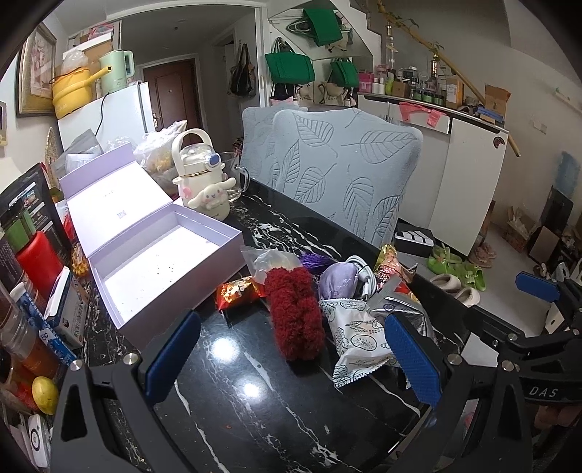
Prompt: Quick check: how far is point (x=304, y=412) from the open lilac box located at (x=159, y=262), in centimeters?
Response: 33.6 centimeters

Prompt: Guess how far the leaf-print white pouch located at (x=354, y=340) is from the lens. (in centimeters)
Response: 18.8 centimeters

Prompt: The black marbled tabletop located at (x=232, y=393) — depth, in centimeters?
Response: 19.3 centimeters

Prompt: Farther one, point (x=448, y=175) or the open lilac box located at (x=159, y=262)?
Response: Point (x=448, y=175)

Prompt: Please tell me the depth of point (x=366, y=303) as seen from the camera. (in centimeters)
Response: 21.6 centimeters

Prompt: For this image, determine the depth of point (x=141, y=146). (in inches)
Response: 18.1 inches

